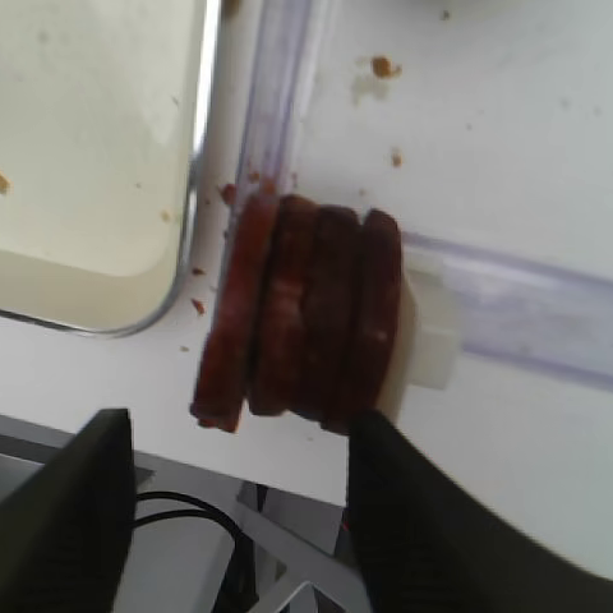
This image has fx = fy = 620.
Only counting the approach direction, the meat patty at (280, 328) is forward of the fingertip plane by 3 centimetres.
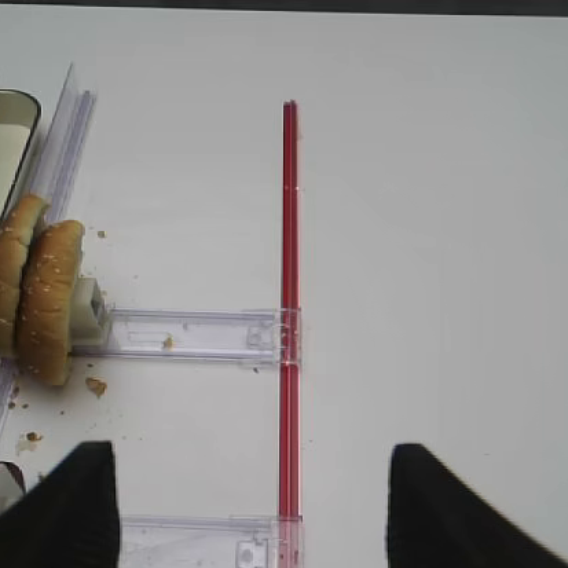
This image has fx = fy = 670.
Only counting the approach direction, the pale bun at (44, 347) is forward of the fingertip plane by 21 centimetres.
